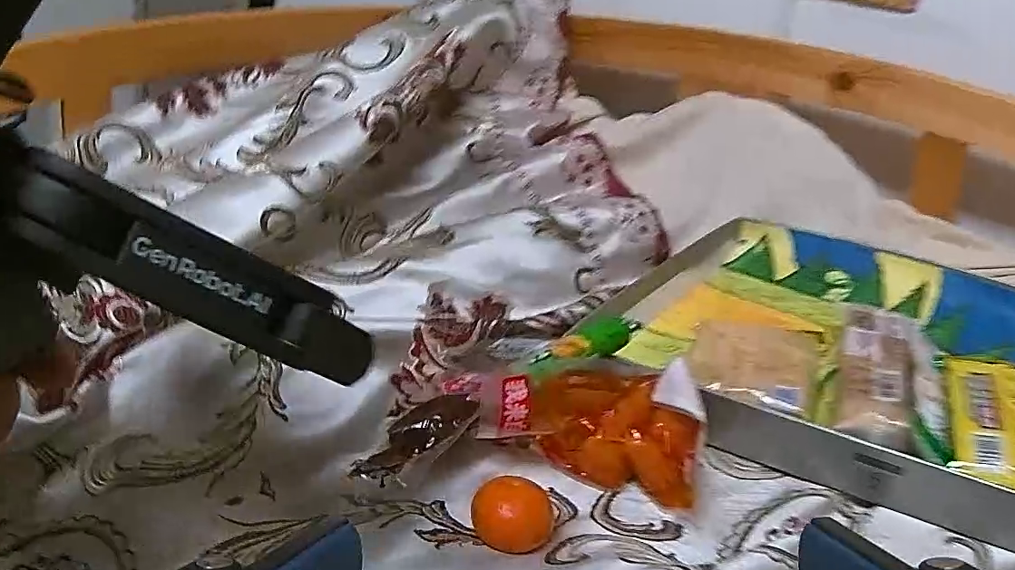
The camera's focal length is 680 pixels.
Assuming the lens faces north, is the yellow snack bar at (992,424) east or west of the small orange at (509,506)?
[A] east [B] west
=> [A]
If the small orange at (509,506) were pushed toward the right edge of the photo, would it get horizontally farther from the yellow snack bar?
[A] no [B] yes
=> [A]
